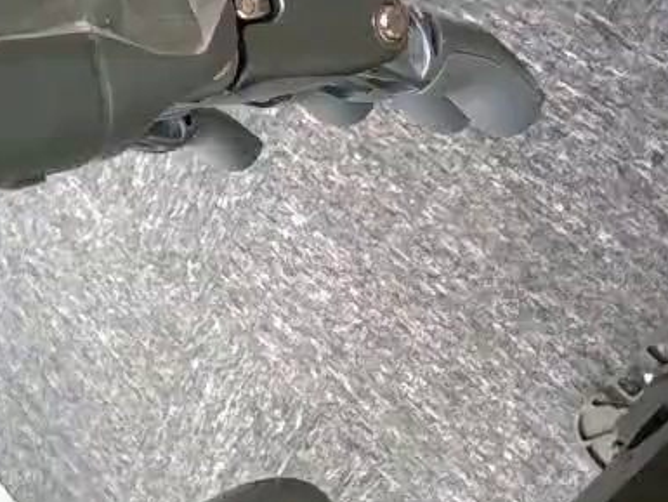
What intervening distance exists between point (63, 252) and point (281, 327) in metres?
0.40

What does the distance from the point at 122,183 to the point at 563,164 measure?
570 mm

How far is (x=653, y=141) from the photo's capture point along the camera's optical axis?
59.3cm

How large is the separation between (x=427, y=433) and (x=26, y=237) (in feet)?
2.24

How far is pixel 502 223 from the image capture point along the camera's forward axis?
0.68m

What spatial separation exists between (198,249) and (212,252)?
0.90 inches

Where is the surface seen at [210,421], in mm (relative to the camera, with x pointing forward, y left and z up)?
(941, 157, -218)

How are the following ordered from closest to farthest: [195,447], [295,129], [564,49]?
[564,49]
[295,129]
[195,447]

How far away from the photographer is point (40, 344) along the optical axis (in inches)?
44.52

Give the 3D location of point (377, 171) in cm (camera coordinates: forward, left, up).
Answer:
(74.4, -4.3, 7.8)

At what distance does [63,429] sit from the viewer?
1.14 metres

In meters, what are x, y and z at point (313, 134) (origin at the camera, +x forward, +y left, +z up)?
(0.783, 0.021, 0.119)

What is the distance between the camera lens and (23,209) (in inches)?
43.26

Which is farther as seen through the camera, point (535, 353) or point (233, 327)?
point (233, 327)

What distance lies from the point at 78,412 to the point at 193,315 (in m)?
0.32

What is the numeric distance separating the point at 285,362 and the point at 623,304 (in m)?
0.39

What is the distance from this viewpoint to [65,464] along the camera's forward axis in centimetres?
114.8

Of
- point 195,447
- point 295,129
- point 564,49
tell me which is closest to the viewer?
point 564,49

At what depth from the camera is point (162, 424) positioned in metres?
1.00

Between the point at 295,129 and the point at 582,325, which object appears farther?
the point at 295,129

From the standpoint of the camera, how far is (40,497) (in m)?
1.20

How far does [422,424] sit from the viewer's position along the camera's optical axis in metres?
0.76

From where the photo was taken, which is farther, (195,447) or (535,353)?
(195,447)
